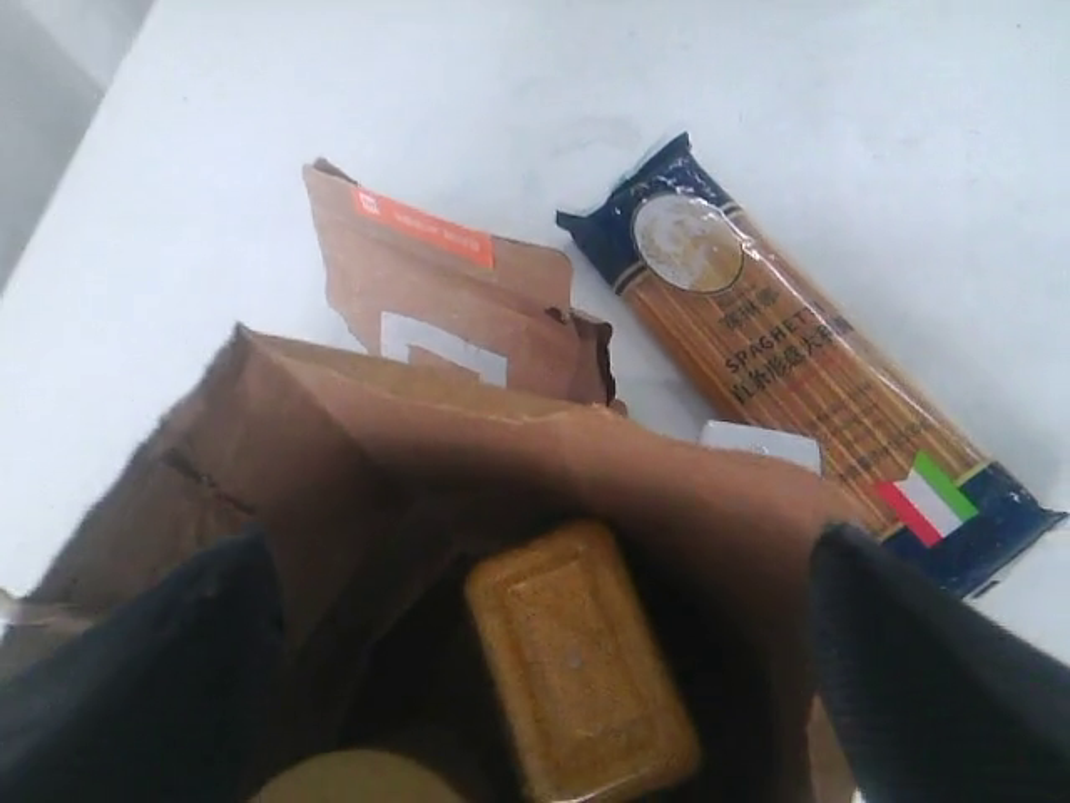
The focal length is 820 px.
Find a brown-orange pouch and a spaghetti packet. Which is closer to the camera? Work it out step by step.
Brown-orange pouch: pixel (453, 308), depth ≈ 34.6 cm
Spaghetti packet: pixel (803, 358), depth ≈ 42.0 cm
Depths: 34.6 < 42.0
Closer to the camera: brown-orange pouch
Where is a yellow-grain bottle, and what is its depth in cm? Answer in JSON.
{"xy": [577, 661], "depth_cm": 25.1}
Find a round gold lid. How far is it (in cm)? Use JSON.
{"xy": [353, 778], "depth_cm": 24.2}
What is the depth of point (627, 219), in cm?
47.4
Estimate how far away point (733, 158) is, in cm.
51.7
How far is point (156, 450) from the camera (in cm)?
22.3
